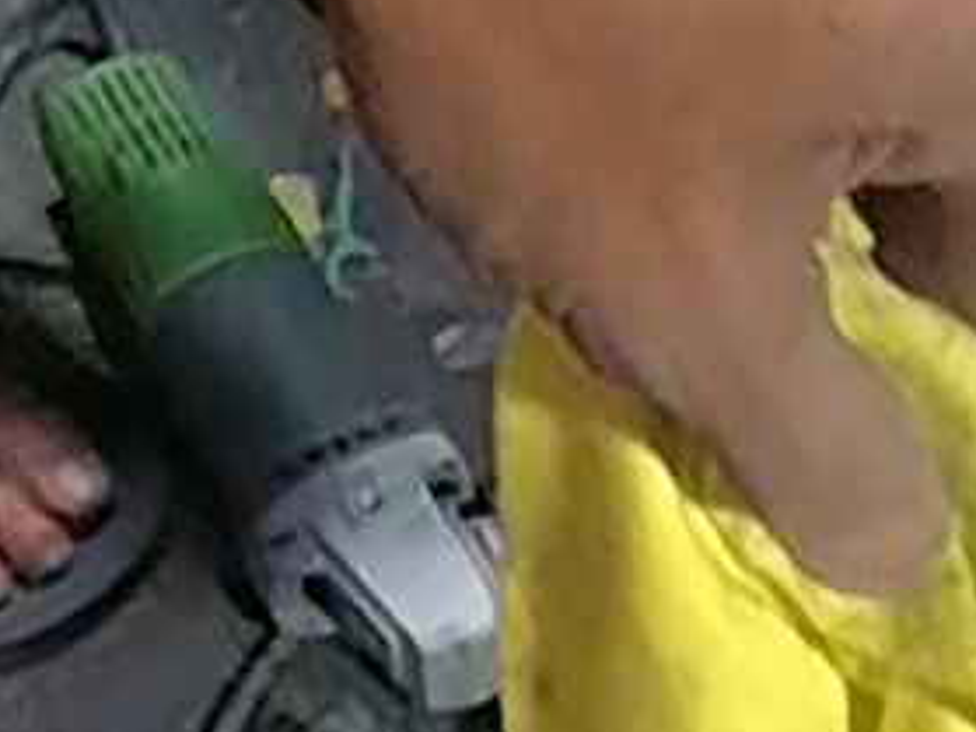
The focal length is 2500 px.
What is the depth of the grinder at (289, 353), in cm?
77.1
